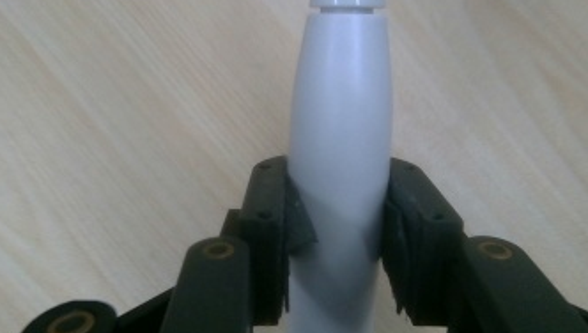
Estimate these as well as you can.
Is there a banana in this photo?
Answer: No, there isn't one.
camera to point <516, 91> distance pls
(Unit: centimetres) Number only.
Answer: 14.6
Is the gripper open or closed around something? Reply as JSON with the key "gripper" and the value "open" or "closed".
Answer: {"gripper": "closed"}
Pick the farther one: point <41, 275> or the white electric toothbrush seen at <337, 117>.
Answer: point <41, 275>
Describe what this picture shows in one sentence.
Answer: Two black gripper fingers are holding a smooth, pale, rounded handle-like object above a light wood-grain surface.
